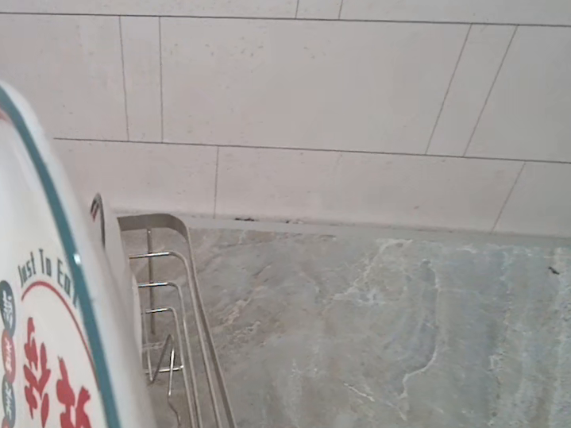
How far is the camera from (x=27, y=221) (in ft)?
0.42

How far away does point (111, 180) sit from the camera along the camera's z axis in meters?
0.60

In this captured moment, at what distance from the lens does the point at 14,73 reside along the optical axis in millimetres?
521

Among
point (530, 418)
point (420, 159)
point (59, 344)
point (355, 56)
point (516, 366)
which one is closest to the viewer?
point (59, 344)

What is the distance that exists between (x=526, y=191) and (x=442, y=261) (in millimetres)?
121

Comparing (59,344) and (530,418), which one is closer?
(59,344)

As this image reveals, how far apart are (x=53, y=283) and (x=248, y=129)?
18.60 inches

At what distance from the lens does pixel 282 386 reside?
0.46 meters

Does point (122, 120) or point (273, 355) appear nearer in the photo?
point (273, 355)

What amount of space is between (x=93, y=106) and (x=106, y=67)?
44mm

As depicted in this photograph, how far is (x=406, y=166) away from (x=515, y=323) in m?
0.18

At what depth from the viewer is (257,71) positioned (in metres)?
0.55

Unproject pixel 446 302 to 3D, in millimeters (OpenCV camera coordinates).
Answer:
(146, 85, 557)

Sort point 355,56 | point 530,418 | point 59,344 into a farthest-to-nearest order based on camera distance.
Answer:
1. point 355,56
2. point 530,418
3. point 59,344

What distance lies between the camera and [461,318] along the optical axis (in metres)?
0.55

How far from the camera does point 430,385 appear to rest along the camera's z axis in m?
0.48

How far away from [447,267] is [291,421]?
0.25 m

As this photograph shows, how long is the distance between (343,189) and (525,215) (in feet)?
0.65

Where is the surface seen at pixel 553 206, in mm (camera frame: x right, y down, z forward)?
(274, 0, 663)

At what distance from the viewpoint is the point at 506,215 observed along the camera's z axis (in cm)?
66.7

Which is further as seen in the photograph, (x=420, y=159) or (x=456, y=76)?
(x=420, y=159)

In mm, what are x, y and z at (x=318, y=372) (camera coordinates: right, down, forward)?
(25, 132, 471)

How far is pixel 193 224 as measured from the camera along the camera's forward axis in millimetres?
609
